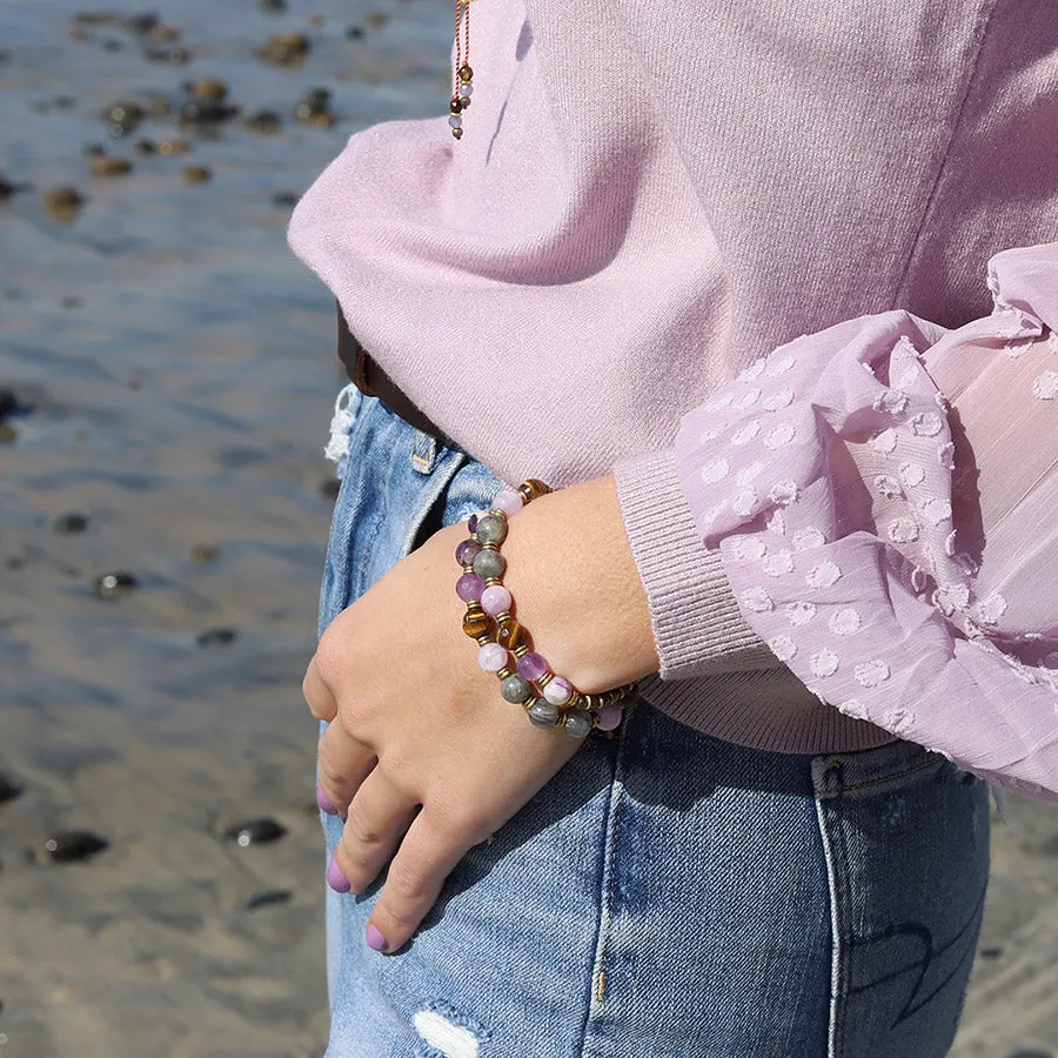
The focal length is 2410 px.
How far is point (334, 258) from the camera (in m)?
0.81
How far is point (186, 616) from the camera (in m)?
2.06
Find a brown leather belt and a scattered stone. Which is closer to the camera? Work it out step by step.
Brown leather belt: at (381, 383), depth: about 80.1 cm
Scattered stone: at (74, 845), depth: about 171.8 cm
Comparison: 80.1 < 171.8
Answer: brown leather belt
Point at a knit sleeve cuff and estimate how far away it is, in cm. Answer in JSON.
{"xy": [682, 575], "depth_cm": 68.8}
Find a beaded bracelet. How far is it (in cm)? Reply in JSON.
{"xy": [513, 634], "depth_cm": 70.3}
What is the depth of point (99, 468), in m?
2.31
